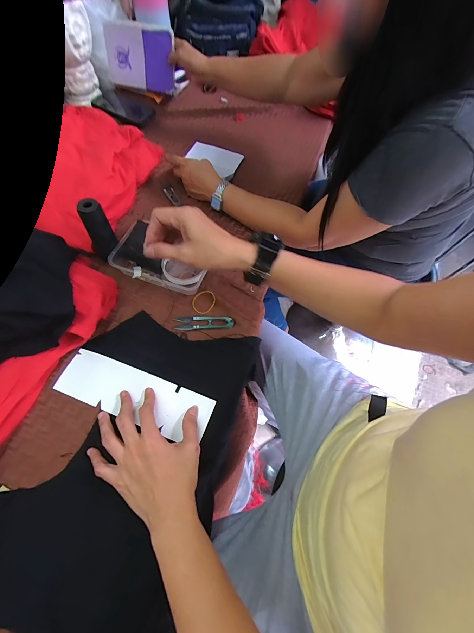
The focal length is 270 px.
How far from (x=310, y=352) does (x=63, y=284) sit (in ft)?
1.539

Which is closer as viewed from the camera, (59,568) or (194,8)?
(59,568)

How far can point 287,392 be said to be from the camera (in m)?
0.541

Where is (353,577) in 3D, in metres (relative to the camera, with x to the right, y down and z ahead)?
(0.117, 0.262, 0.274)

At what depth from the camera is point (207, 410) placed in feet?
1.309

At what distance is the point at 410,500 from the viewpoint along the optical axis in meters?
0.239

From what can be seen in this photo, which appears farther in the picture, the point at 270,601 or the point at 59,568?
the point at 270,601

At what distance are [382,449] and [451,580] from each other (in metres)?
0.143

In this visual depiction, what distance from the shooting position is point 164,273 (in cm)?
50.0

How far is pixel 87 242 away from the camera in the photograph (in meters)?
0.508

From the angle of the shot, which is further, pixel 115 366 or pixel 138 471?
pixel 115 366

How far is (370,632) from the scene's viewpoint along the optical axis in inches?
9.96

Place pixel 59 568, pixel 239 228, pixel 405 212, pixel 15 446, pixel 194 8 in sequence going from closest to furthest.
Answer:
1. pixel 59 568
2. pixel 15 446
3. pixel 405 212
4. pixel 239 228
5. pixel 194 8

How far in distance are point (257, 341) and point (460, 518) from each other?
0.321 m

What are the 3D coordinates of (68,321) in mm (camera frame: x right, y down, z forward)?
(-242, 7, 393)

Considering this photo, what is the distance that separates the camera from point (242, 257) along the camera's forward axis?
13.15 inches

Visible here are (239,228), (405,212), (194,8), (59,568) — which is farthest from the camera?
(194,8)

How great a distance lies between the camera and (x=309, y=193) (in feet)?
2.716

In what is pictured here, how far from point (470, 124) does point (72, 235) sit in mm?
623

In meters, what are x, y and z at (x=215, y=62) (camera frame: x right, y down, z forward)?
(-0.052, -0.612, 0.659)

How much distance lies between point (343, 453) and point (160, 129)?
85.0 centimetres

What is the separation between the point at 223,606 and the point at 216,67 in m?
0.963

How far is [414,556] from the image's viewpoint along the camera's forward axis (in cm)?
21.4
